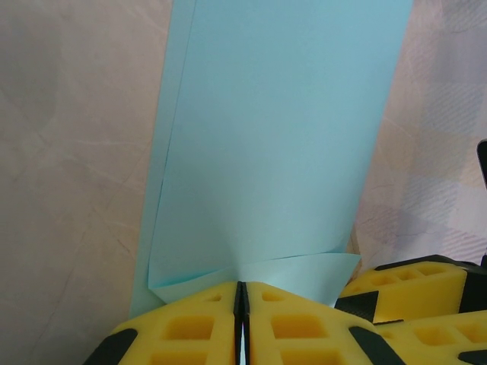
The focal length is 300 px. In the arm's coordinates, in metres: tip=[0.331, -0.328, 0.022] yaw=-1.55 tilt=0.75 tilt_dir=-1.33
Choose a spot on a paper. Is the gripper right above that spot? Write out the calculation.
Paper: pixel (281, 91)
Where the gripper would land: (238, 293)
Gap right in the image ≈ 0.013 m
Gap up in the image ≈ 0.061 m
Image right, in the arm's axes = (cos(yaw), sin(yaw)) = (cos(-1.55), sin(-1.55)) = (0.021, -1.000)
Image up, in the arm's axes = (-sin(yaw), cos(yaw)) = (1.000, 0.021)
Move = gap right × image right + gap up × image up = 0.013 × (0.021, -1.000) + 0.061 × (1.000, 0.021) = (0.061, -0.012) m
New position = tip + move = (0.331, -0.328) + (0.061, -0.012) = (0.392, -0.340) m
Distance to move = √(0.061² + (-0.012)²) = 0.062 m
Lined up (within 0.02 m)? 0.062 ≥ 0.02, so no
